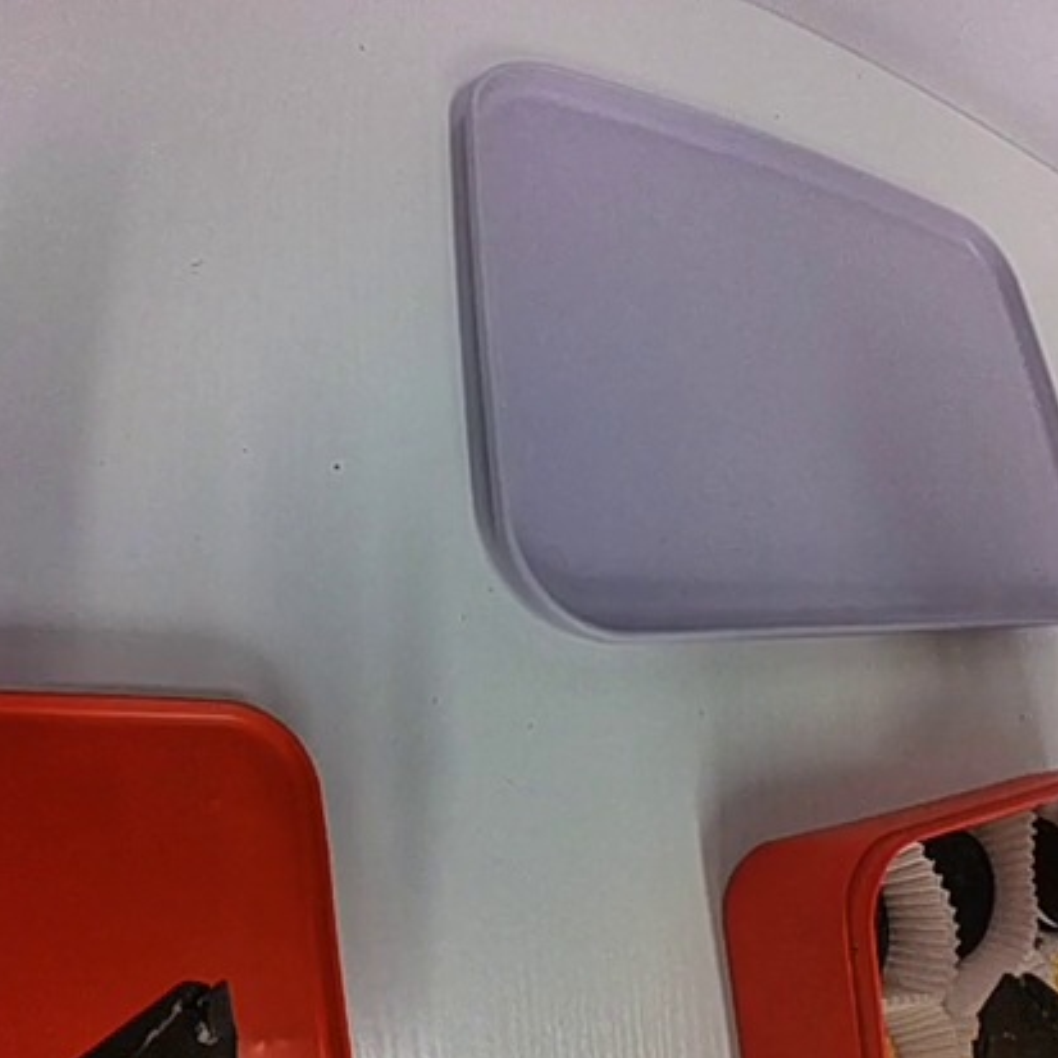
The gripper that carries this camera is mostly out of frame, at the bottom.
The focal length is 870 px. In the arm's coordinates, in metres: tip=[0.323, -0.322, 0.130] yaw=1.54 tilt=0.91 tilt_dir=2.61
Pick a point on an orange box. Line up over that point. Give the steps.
Orange box: at (800, 905)
Spot straight below the gripper: (345, 953)
Offset right in the image: about 0.110 m
Offset up in the image: about 0.012 m
Image right, in the arm's axes = (cos(yaw), sin(yaw)) = (cos(1.54), sin(1.54)) = (0.031, 1.000)
Image up, in the arm's axes = (-sin(yaw), cos(yaw)) = (-1.000, 0.031)
Move = offset right * image right + offset up * image up = 0.110 * (0.031, 1.000) + 0.012 * (-1.000, 0.031) = (-0.009, 0.110) m
Goal = tip + move = (0.323, -0.322) + (-0.009, 0.110) = (0.314, -0.212) m
Distance to move = sqrt((-0.009)^2 + 0.110^2) = 0.110 m
Lined up before the move (within 0.02 m)? 0.110 >= 0.02, so no
